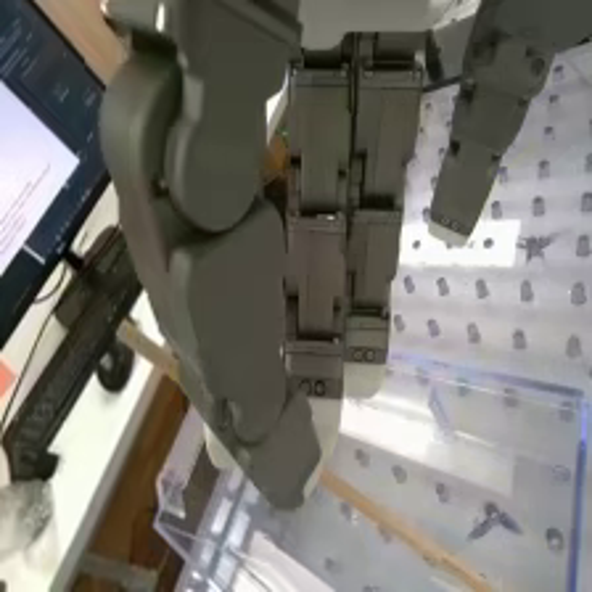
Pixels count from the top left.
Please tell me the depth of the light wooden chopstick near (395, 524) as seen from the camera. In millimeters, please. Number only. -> 190
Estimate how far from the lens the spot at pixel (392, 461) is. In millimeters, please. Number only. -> 212
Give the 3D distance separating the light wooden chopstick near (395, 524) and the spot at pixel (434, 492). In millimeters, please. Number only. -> 25
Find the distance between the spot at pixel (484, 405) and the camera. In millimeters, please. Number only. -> 182
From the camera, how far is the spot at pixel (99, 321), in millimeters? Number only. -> 668
